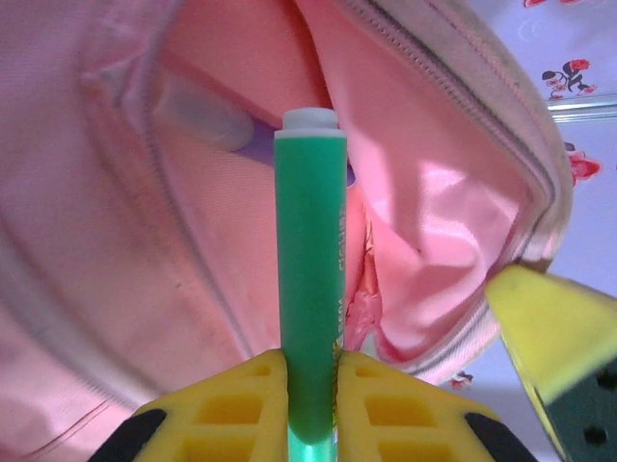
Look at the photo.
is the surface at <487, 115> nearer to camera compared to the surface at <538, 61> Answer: yes
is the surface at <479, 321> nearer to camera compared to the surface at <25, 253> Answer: no
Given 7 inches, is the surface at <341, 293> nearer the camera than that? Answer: yes
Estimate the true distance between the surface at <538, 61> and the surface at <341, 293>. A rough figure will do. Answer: 26 inches
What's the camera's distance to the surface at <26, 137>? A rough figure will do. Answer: 4 inches
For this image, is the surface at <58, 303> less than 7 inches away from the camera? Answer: yes
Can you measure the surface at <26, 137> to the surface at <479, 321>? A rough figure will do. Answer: 6 inches
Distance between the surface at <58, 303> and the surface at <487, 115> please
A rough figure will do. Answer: 5 inches
